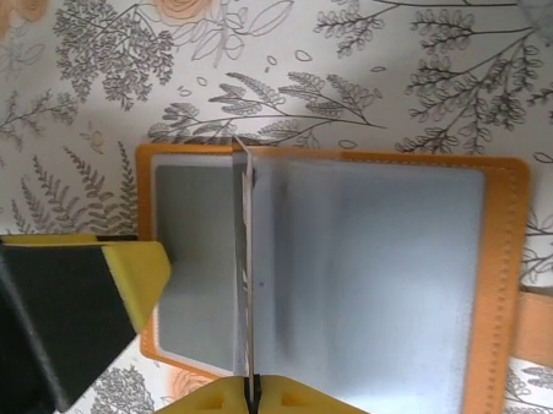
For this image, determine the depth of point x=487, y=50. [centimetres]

14.9

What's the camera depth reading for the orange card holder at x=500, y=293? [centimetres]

15.2

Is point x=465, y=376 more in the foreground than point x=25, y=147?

Yes.

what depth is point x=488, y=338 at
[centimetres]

15.4

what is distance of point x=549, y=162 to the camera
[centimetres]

14.5

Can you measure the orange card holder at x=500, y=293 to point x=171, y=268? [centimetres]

13.2

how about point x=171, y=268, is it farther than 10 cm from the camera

Yes.

